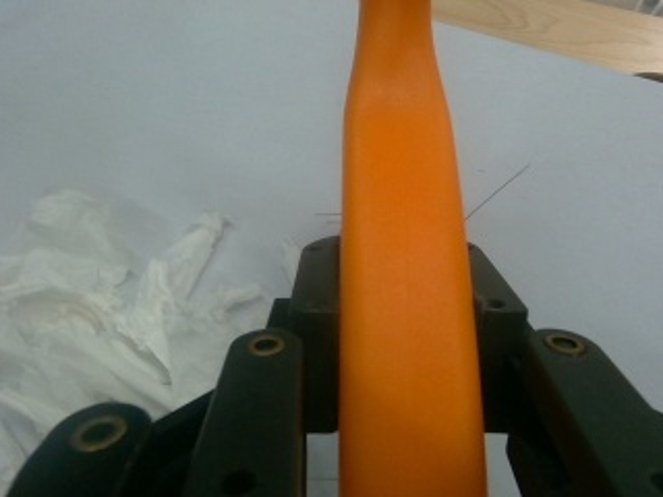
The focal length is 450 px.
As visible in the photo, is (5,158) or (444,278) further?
(5,158)

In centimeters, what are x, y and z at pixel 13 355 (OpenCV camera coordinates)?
(-9.0, 3.0, 13.0)

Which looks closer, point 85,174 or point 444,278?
point 444,278

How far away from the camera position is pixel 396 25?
11.2 cm

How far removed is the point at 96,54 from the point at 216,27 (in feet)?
0.248

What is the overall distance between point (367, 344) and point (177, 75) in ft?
0.791

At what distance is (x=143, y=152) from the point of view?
0.229 meters

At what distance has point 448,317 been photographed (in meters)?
0.075

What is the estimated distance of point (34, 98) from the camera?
26.3 cm

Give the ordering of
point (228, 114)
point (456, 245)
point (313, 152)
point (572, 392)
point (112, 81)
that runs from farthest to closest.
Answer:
1. point (112, 81)
2. point (228, 114)
3. point (313, 152)
4. point (456, 245)
5. point (572, 392)

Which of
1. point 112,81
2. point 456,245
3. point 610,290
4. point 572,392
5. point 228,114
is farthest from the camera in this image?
point 112,81

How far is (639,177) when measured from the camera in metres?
0.191

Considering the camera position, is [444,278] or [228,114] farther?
[228,114]

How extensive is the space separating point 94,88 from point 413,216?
25.1 centimetres

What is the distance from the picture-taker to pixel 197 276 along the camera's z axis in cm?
16.8

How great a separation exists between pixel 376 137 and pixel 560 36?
0.261m

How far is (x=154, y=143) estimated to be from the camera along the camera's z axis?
0.233 meters

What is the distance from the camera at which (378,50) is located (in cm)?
10.9

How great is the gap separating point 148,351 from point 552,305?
0.141 meters

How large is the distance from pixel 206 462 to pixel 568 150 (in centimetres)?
21.0

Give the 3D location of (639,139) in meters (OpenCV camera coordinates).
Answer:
(0.144, -0.051, 0.204)

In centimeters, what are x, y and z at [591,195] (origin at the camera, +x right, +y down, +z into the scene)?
(11.2, -2.3, 18.9)

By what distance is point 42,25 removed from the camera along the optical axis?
30.8cm
